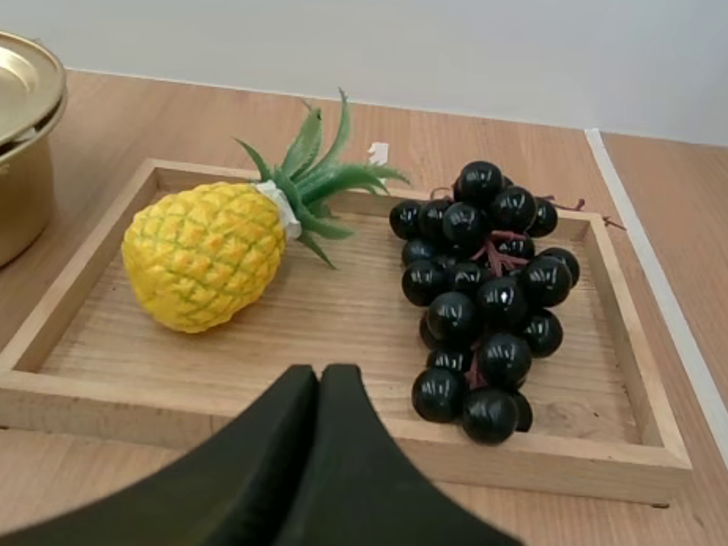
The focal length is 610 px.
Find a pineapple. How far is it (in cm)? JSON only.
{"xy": [204, 250], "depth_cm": 23.7}
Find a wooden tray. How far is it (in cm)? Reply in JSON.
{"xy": [89, 368], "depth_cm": 24.9}
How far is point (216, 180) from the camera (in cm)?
34.4
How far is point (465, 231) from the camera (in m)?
0.280
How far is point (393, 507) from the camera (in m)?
0.061
